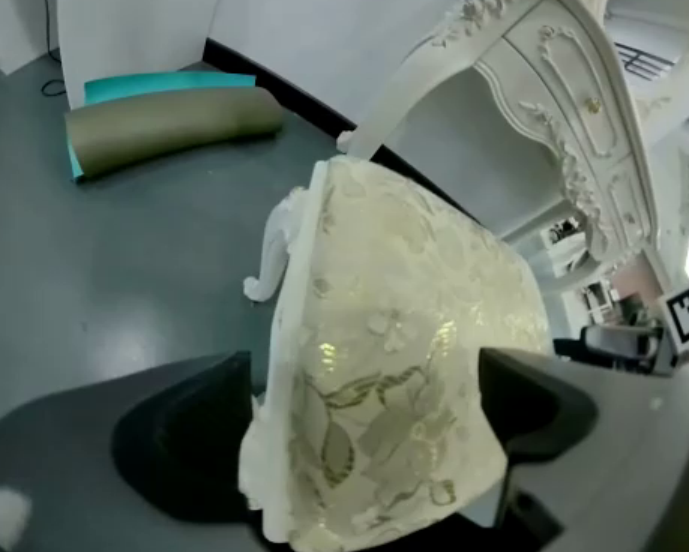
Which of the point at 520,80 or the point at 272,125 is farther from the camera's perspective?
the point at 272,125

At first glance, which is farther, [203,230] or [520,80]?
[203,230]

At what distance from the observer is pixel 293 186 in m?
0.635

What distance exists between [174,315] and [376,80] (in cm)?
88.2

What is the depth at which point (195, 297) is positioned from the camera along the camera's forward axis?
0.425m

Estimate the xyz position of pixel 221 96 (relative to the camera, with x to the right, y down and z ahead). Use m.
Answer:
(-0.364, -0.489, 0.483)

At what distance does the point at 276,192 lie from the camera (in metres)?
0.598

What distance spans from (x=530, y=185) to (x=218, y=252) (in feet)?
3.857

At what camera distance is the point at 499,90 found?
0.819 ft

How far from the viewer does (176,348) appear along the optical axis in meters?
0.379

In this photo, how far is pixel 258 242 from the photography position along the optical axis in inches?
20.89

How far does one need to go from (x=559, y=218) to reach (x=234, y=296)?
1251mm

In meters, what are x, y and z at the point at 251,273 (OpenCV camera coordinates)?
(-0.210, -0.002, 0.500)

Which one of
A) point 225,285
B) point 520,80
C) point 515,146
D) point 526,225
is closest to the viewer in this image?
point 520,80

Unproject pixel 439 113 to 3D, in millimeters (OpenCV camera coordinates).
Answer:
(334, -578, 637)

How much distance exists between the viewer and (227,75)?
53.3 cm

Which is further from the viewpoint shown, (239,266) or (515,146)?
(515,146)

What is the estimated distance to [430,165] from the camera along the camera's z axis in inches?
32.84

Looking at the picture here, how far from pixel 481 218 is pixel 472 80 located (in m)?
0.667

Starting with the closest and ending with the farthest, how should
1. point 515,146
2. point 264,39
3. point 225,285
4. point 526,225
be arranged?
point 225,285 < point 264,39 < point 515,146 < point 526,225

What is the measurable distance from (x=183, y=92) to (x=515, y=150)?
1134 mm

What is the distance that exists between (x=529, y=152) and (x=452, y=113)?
359 mm

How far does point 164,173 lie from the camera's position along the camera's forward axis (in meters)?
0.442
